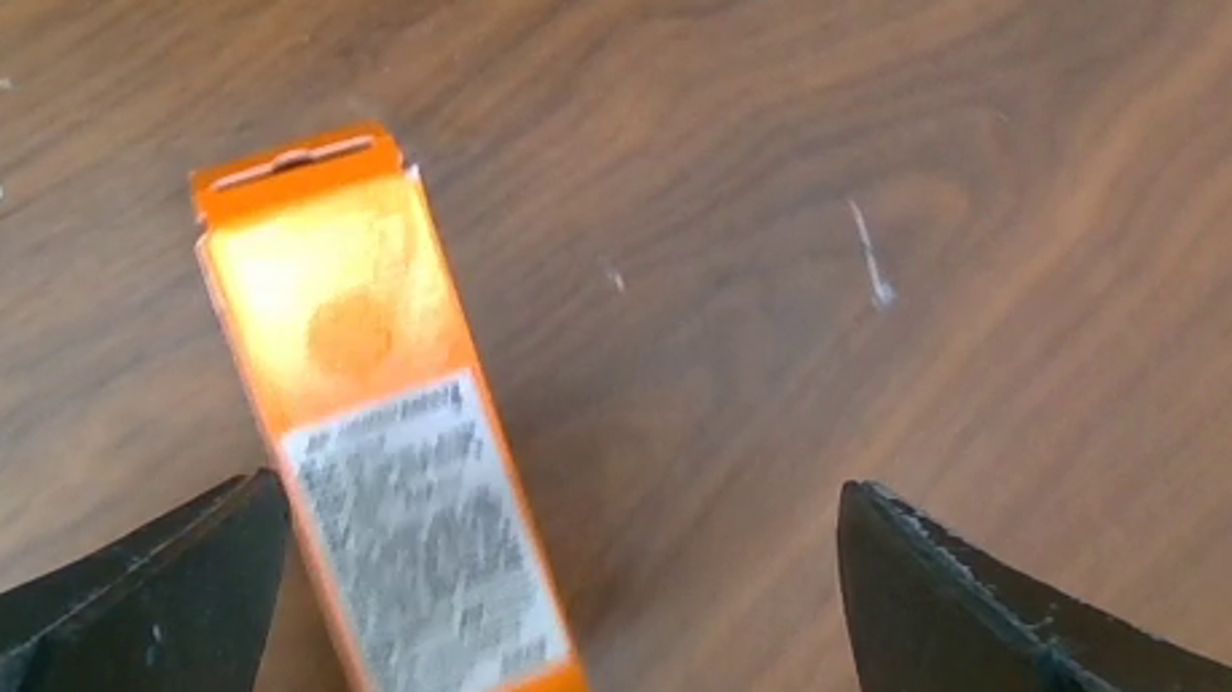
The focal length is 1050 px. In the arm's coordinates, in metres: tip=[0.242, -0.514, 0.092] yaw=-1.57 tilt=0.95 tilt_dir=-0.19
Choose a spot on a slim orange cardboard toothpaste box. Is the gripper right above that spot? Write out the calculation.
Slim orange cardboard toothpaste box: pixel (320, 256)
Spot straight below the gripper: (511, 489)
Error right in the picture ≈ -0.033 m
Error up in the picture ≈ 0.039 m
Picture right, in the arm's axes = (cos(yaw), sin(yaw)) = (cos(-1.57), sin(-1.57)) = (0.001, -1.000)
Picture up, in the arm's axes = (-sin(yaw), cos(yaw)) = (1.000, 0.001)
Move = error right × picture right + error up × picture up = -0.033 × (0.001, -1.000) + 0.039 × (1.000, 0.001) = (0.039, 0.033) m
Target = tip + move = (0.242, -0.514) + (0.039, 0.033) = (0.281, -0.481) m
Length of the move = √(0.039² + 0.033²) = 0.051 m
Lined up (within 0.02 m)? 0.051 ≥ 0.02, so no
